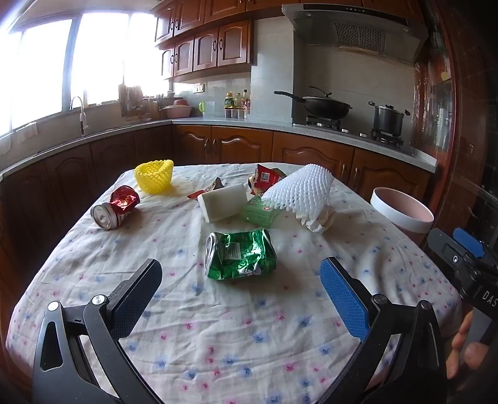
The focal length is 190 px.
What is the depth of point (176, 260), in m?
0.237
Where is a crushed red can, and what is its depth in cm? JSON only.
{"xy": [116, 207], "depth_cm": 27.5}
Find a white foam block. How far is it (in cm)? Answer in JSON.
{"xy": [223, 206], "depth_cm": 31.1}
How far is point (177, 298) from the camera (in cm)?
18.4
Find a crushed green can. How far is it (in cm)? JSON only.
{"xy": [240, 255], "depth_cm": 22.0}
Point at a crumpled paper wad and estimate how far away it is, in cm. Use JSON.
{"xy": [319, 219], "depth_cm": 27.4}
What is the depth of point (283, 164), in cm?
61.8
